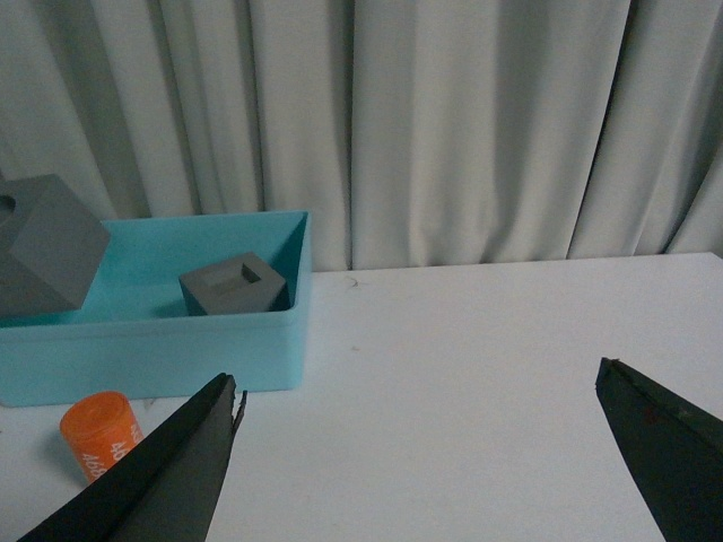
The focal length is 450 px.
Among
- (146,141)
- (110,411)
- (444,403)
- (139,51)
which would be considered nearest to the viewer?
(110,411)

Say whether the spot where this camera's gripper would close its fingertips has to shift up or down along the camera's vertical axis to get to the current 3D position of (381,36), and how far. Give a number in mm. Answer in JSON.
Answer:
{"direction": "up", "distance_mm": 275}

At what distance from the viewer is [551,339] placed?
0.519 meters

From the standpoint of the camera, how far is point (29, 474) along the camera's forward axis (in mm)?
382

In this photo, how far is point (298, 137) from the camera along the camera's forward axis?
21.61 inches

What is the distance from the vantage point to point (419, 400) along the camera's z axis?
44.5cm

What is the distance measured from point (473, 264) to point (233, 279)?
34.7cm

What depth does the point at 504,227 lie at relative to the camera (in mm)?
637

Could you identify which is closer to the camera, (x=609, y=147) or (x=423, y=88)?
(x=423, y=88)

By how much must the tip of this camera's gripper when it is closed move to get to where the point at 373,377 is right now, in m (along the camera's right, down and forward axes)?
(0.004, 0.084, 0.373)

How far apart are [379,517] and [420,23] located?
46.9 cm

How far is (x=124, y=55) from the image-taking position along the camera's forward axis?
48.8cm

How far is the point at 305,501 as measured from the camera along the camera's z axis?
356 mm

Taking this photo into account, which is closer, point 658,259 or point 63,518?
point 63,518

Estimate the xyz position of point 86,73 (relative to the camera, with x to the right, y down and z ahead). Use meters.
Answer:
(-0.325, -0.239, 0.526)

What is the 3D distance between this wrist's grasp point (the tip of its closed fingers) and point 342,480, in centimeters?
30.9

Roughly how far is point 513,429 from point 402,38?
408 millimetres

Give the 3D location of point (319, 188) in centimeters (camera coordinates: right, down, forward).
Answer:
(-5.6, -11.6, 59.0)

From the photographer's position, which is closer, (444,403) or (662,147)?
(444,403)

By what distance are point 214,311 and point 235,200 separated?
19.6 centimetres

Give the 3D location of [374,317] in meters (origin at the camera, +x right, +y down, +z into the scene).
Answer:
(0.015, 0.052, 0.562)

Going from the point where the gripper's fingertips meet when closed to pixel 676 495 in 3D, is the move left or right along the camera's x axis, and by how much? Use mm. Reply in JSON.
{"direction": "right", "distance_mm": 48}

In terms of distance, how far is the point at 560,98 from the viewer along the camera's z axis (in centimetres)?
52.9

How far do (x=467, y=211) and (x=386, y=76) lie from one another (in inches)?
8.32

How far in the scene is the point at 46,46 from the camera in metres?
0.496

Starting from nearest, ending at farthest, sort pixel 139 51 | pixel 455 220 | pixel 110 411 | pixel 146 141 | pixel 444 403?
pixel 110 411 < pixel 444 403 < pixel 139 51 < pixel 146 141 < pixel 455 220

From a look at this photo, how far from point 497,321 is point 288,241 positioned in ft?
0.954
